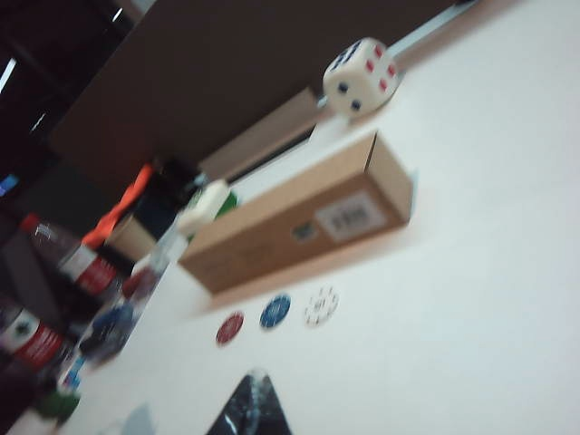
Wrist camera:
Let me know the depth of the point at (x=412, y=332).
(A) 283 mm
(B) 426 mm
A
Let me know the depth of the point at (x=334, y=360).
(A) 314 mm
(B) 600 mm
A
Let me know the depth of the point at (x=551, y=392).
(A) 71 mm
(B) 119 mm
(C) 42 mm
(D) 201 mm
D
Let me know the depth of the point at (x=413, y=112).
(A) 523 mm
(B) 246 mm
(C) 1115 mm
A
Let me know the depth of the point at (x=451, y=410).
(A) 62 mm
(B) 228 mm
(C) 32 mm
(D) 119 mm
B
